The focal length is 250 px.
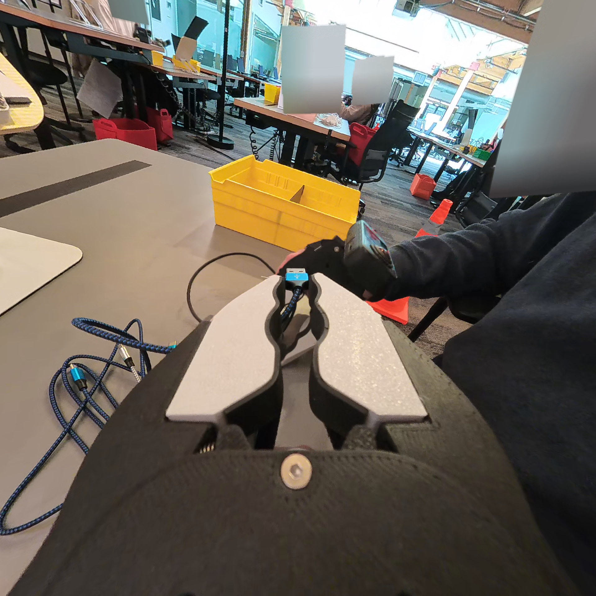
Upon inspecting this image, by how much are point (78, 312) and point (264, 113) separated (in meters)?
1.70

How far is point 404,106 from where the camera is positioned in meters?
2.01

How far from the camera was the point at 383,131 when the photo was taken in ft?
6.97

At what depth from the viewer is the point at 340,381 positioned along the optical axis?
0.07m

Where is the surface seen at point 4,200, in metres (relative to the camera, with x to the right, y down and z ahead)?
(-0.488, -0.162, 0.416)

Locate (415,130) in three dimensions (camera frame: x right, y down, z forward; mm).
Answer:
(2306, -3285, 4895)

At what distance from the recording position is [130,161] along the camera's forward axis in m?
0.66

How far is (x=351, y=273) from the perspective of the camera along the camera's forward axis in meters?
0.20

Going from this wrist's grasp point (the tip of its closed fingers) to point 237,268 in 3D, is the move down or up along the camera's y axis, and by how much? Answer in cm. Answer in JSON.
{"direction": "up", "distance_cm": 4.2}

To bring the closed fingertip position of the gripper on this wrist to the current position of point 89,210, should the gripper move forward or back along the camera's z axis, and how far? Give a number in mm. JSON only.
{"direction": "forward", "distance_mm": 312}

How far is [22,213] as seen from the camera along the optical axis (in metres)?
0.40

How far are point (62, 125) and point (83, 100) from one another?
58.5 centimetres

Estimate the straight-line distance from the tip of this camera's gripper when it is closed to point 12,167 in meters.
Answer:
0.71

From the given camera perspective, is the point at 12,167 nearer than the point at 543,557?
No

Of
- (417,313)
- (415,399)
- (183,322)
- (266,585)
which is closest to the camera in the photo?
(266,585)

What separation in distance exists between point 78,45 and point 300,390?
8.683ft

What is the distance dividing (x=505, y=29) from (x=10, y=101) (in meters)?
7.91

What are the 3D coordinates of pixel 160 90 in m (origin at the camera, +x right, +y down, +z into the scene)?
(-1.517, -2.300, 2.767)

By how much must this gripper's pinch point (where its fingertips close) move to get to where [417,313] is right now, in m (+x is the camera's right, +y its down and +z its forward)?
(0.817, 0.113, 1.565)

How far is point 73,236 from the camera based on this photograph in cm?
39.3

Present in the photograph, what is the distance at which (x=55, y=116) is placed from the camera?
9.056 ft

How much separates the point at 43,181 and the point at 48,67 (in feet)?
8.83

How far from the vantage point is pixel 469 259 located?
37.8cm

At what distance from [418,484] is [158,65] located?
3.69m

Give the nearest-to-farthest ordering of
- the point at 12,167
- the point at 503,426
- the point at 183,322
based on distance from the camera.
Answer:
1. the point at 503,426
2. the point at 183,322
3. the point at 12,167
